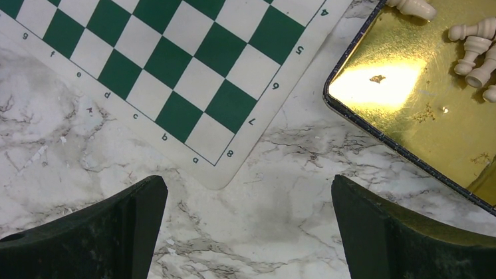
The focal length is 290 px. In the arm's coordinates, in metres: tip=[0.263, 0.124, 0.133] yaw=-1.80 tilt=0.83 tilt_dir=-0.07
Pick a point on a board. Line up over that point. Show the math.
Board: pixel (186, 54)
Going straight down, the gripper lands at: (275, 157)
Offset right in the image ~ -0.082 m
Offset up in the image ~ 0.096 m
Image right, in the arm's axes = (cos(yaw), sin(yaw)) = (cos(-1.80), sin(-1.80)) = (-0.227, -0.974)
Image up, in the arm's axes = (-sin(yaw), cos(yaw)) = (0.974, -0.227)
Move = offset right * image right + offset up * image up = -0.082 * (-0.227, -0.974) + 0.096 * (0.974, -0.227) = (0.112, 0.058) m
New position = tip + move = (0.263, 0.124) + (0.112, 0.058) = (0.375, 0.182) m
Distance to move = sqrt(0.112**2 + 0.058**2) = 0.126 m
Lined up before moving (within 0.02 m)? 0.126 >= 0.02, so no
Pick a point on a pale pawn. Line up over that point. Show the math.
Pale pawn: pixel (476, 46)
Going straight down, the gripper lands at: (275, 157)
Offset right in the image ~ 0.154 m
Offset up in the image ~ 0.085 m
Image right, in the arm's axes = (cos(yaw), sin(yaw)) = (cos(-1.80), sin(-1.80)) = (-0.227, -0.974)
Image up, in the arm's axes = (-sin(yaw), cos(yaw)) = (0.974, -0.227)
Move = offset right * image right + offset up * image up = 0.154 * (-0.227, -0.974) + 0.085 * (0.974, -0.227) = (0.048, -0.169) m
New position = tip + move = (0.263, 0.124) + (0.048, -0.169) = (0.311, -0.045) m
Distance to move = sqrt(0.048**2 + (-0.169)**2) = 0.176 m
Lined up before moving (within 0.02 m)? 0.176 >= 0.02, so no
